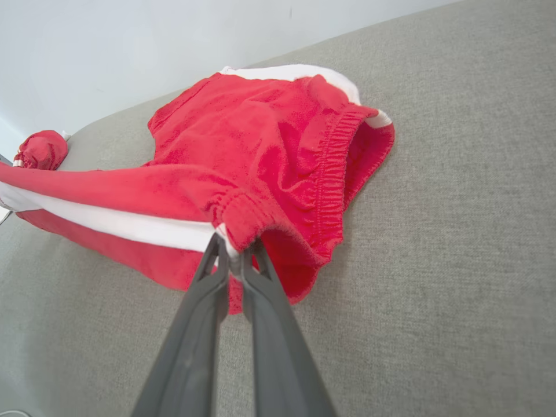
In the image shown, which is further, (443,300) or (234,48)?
(234,48)

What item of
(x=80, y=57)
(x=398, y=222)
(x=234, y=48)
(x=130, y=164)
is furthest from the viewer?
(x=80, y=57)

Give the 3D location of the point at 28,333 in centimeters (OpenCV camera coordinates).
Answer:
(-25.3, 12.6, 24.7)

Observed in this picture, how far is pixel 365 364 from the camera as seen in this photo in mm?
136

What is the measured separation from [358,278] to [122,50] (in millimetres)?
760

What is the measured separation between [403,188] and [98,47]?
31.21 inches

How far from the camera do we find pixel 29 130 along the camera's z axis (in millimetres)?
967

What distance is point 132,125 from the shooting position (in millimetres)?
437

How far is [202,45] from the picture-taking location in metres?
0.602

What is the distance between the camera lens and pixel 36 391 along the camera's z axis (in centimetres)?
20.5

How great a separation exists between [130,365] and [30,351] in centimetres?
14.6

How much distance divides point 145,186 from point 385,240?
141 mm

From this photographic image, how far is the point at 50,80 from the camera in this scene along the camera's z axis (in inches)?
30.40

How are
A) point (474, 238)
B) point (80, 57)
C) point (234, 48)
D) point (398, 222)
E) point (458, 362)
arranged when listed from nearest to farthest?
point (458, 362) → point (474, 238) → point (398, 222) → point (234, 48) → point (80, 57)

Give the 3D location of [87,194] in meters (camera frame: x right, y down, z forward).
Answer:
(-0.125, -0.009, 0.175)

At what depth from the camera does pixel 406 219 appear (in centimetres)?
17.2

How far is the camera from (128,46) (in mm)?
641

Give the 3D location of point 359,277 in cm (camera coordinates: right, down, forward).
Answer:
(4.6, 3.9, 16.2)

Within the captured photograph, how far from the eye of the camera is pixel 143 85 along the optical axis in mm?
710

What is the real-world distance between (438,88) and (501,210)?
4.56 inches

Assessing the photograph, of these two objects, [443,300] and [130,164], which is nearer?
[443,300]

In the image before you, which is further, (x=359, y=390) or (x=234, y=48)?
(x=234, y=48)

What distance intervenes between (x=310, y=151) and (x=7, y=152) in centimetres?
136.5
